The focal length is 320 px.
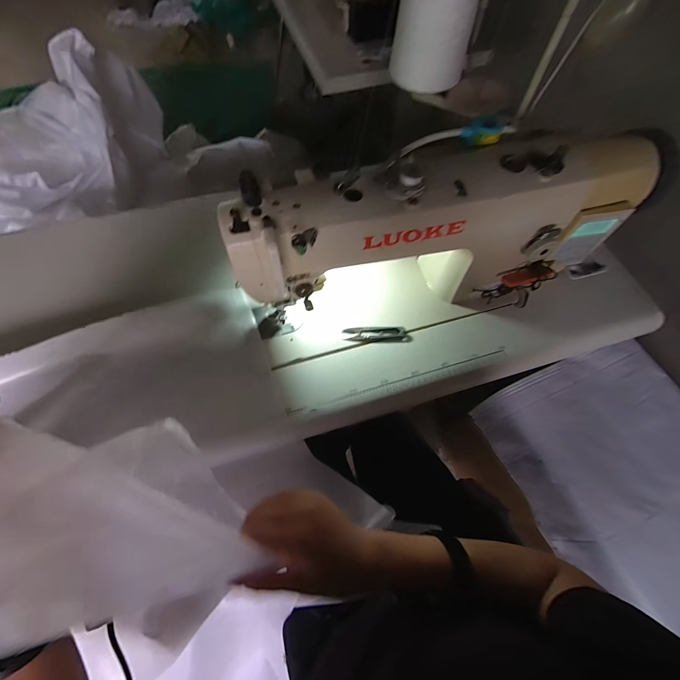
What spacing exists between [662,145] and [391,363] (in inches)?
18.42

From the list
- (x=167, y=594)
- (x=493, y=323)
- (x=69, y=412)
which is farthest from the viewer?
(x=493, y=323)

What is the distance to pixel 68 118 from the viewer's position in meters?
0.942

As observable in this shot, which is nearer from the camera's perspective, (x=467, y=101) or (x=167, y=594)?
(x=167, y=594)

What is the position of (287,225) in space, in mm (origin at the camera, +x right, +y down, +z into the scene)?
(-55, -121, 341)

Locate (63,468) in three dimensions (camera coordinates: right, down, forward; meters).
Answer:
(-0.167, 0.077, 0.195)

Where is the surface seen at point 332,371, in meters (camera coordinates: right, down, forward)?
(-0.012, 0.049, 0.500)

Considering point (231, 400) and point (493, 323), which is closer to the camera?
point (231, 400)

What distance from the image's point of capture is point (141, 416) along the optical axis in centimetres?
46.7

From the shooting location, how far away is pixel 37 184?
85.5 cm

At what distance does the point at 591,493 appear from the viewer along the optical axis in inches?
25.92

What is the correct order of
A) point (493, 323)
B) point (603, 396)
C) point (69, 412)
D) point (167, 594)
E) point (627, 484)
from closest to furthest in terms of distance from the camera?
point (167, 594), point (69, 412), point (493, 323), point (627, 484), point (603, 396)

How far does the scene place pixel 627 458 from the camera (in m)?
0.662

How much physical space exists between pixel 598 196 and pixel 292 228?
401mm

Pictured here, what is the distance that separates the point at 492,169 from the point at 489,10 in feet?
3.181

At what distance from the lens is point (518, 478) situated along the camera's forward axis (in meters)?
0.762

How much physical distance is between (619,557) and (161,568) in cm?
77.9

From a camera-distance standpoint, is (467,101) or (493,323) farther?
(467,101)

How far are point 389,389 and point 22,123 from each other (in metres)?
1.334

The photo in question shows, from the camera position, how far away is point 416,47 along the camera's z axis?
64.4 centimetres

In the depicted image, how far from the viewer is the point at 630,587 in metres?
0.603

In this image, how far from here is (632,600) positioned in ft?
1.983

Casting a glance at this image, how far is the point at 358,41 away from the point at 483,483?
1477 mm
